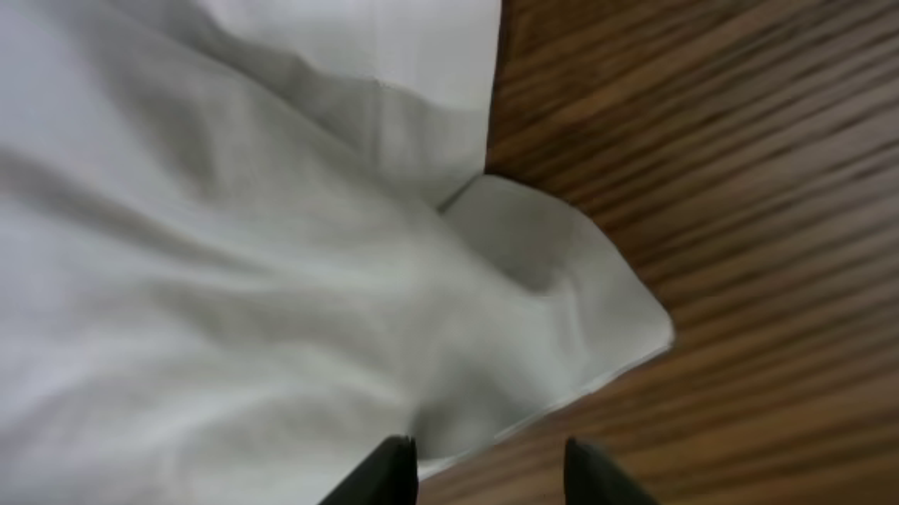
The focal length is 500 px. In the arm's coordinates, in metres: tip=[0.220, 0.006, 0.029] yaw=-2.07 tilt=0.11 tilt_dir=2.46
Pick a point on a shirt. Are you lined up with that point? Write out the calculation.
Shirt: at (187, 278)
Spot straight below the gripper: (493, 328)
Error right in the picture ≈ -0.079 m
Error up in the picture ≈ 0.013 m
Picture right, in the arm's axes = (cos(yaw), sin(yaw)) = (cos(-2.07), sin(-2.07)) = (-0.479, -0.878)
Picture up, in the arm's axes = (-sin(yaw), cos(yaw)) = (0.878, -0.479)
Move = error right * picture right + error up * picture up = -0.079 * (-0.479, -0.878) + 0.013 * (0.878, -0.479) = (0.049, 0.063) m
Target = tip + move = (0.220, 0.006) + (0.049, 0.063) = (0.269, 0.069) m
Length of the move = sqrt(0.049^2 + 0.063^2) = 0.080 m
Lined up (within 0.02 m)? 0.080 >= 0.02, so no
